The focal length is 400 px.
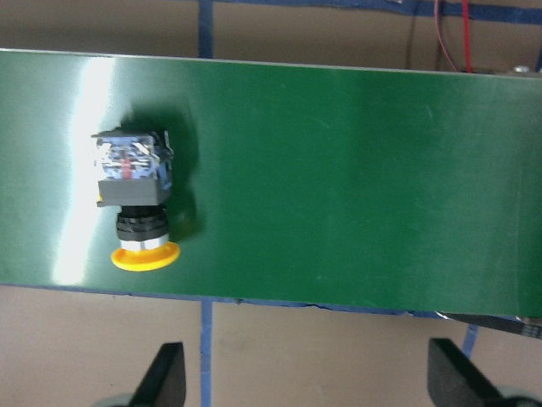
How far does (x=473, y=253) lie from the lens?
25.1cm

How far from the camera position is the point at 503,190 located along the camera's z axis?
0.237m

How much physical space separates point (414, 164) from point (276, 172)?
0.271ft

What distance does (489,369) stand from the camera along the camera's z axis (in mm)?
371

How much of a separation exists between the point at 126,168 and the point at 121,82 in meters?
0.050

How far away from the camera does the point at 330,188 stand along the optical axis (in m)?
0.243

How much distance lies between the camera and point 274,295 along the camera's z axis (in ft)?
0.871

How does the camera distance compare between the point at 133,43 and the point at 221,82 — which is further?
the point at 133,43

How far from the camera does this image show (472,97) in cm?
21.9

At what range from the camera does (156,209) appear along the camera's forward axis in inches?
9.19

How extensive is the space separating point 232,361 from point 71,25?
0.311m

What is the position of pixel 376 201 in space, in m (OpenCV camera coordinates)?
(0.065, -0.001, 0.244)

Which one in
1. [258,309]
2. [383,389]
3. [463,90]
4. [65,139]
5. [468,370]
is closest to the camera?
[468,370]

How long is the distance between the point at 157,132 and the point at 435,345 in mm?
175

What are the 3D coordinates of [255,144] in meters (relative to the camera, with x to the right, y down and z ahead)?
(-0.009, -0.035, 0.236)

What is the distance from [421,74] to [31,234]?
259 mm

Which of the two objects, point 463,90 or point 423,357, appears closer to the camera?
point 463,90

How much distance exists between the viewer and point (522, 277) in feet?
0.831

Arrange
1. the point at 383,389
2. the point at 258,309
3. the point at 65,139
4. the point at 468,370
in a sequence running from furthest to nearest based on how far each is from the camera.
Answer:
the point at 383,389 → the point at 258,309 → the point at 65,139 → the point at 468,370

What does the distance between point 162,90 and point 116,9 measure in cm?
9.7

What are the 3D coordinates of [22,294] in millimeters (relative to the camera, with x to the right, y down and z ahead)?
(-226, 83, 365)

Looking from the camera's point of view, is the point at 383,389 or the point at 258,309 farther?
the point at 383,389

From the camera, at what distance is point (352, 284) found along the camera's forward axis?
0.855 ft
